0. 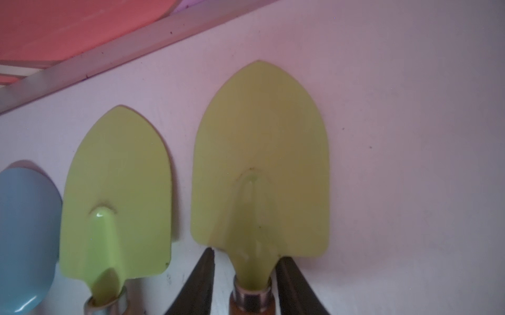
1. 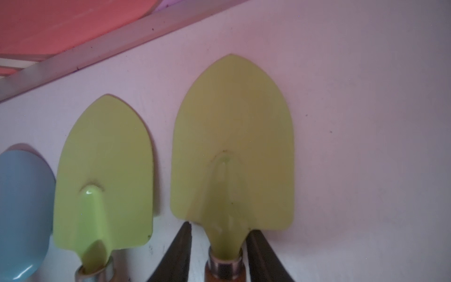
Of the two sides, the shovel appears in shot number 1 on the left.
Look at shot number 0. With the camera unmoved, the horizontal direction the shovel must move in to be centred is right.
